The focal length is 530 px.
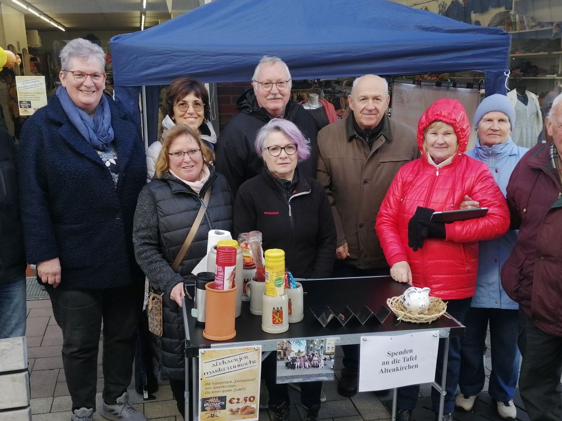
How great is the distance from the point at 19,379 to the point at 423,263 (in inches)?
76.3

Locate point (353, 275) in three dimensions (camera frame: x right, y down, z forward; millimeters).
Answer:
(455, 412, 3377)

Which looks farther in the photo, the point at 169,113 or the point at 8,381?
the point at 169,113

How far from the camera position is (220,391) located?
2159 millimetres

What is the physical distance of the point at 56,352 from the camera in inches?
159

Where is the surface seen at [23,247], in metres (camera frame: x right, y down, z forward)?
(-1.28, 0.18, 2.60)

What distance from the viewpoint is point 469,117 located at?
15.2ft

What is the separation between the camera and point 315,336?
2.19 m

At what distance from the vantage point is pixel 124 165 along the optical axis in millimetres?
2748

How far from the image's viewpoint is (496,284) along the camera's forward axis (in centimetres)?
298

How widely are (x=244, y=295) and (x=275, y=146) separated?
76 cm

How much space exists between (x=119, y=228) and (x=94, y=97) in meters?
0.69

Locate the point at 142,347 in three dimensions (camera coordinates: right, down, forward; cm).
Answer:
(-87, 86, 333)

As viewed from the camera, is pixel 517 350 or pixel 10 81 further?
pixel 10 81

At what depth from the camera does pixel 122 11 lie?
492cm

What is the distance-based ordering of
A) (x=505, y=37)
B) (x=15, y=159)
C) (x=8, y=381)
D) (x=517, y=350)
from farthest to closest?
(x=505, y=37), (x=517, y=350), (x=15, y=159), (x=8, y=381)

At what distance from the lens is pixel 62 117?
262 cm

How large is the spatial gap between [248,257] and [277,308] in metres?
0.37

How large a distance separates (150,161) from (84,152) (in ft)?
1.42

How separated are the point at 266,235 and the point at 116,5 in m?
3.28

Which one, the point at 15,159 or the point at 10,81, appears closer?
the point at 15,159

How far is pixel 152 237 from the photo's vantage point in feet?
8.57

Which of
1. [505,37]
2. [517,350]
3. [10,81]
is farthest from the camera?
[10,81]
